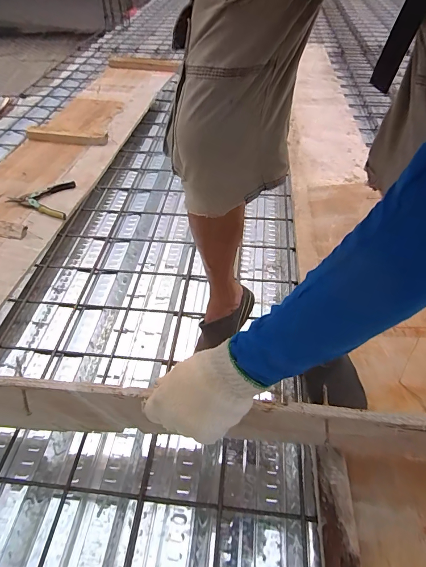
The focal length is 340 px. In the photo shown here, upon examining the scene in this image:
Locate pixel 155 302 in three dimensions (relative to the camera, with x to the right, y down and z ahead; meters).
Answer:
(-0.170, 0.059, 1.013)

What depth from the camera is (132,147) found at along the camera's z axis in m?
1.66

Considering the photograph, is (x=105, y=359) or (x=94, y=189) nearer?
(x=105, y=359)

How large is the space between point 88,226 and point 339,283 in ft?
3.88

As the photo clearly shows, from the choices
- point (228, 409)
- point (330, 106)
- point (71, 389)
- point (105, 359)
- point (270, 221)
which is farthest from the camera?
point (330, 106)

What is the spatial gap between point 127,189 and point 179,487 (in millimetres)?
1045

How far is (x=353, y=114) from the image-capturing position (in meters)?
1.75

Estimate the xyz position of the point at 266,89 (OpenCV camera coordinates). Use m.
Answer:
(0.064, -0.235, 0.429)

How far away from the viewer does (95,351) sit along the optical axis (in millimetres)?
912

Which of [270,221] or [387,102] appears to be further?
[387,102]

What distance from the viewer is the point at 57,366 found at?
0.83m

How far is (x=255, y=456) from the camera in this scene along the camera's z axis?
0.72 meters

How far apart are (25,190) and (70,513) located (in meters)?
1.07

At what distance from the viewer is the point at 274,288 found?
3.480 ft

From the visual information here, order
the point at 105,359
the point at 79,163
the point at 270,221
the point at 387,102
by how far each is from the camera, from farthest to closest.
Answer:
the point at 387,102 → the point at 79,163 → the point at 270,221 → the point at 105,359

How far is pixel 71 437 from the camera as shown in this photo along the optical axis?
75.1cm

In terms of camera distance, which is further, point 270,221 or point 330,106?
point 330,106

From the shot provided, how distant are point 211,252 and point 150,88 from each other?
158.7cm

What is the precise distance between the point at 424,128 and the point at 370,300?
243mm

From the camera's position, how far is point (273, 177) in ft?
1.64

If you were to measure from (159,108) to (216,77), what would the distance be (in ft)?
5.35

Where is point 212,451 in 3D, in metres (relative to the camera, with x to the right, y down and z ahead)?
(-0.001, 0.364, 0.719)

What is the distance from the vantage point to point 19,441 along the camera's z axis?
0.71 m
